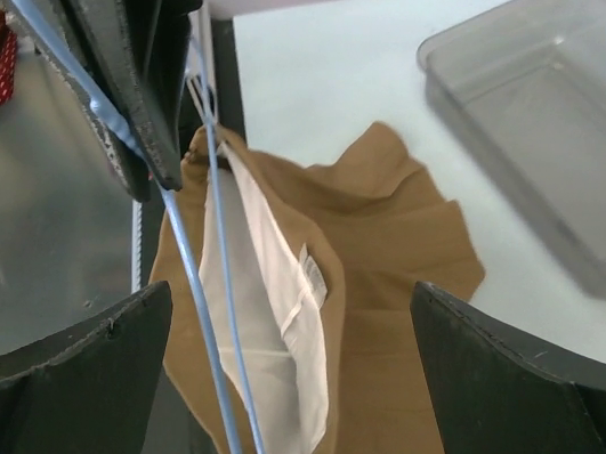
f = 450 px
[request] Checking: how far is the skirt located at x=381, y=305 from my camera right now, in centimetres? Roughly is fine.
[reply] About 52 centimetres.
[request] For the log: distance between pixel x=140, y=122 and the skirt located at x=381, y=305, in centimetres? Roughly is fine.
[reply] About 42 centimetres.
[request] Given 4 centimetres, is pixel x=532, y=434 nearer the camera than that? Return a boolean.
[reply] False
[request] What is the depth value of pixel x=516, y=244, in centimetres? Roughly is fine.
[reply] About 57 centimetres.
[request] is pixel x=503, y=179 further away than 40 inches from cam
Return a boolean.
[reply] False
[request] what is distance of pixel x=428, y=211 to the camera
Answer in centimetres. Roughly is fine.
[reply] About 55 centimetres.
